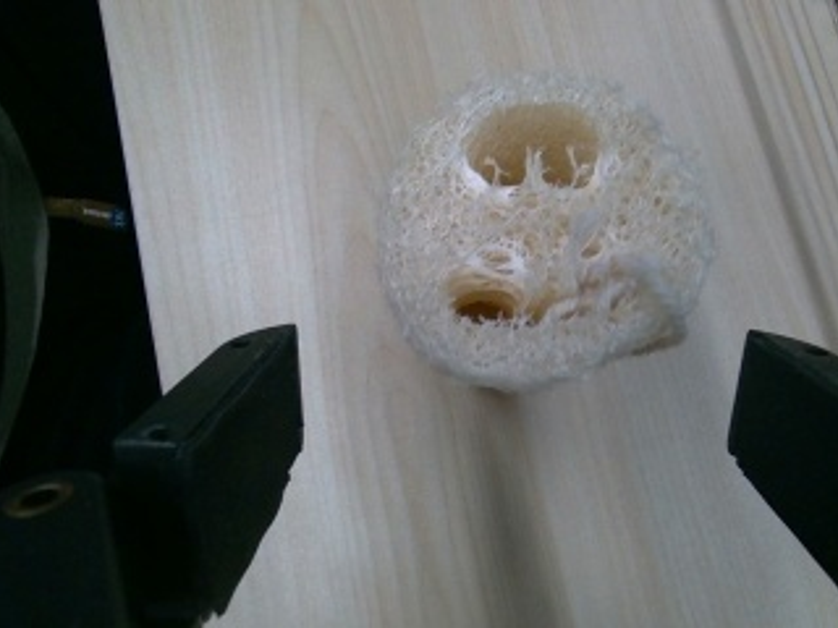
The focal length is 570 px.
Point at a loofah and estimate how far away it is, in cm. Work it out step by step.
Pixel: (548, 228)
Endpoints: (382, 276), (695, 180)
Span in the image = √((695 - 382)² + (276 - 180)²) = 327 px
Physical span ≈ 5.9 cm
Depth = focal length × physical span / span in the image = 570 × 5.9 / 327 = 10.3 cm
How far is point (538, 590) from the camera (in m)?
0.167
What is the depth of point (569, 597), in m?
0.166
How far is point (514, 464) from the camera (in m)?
0.173
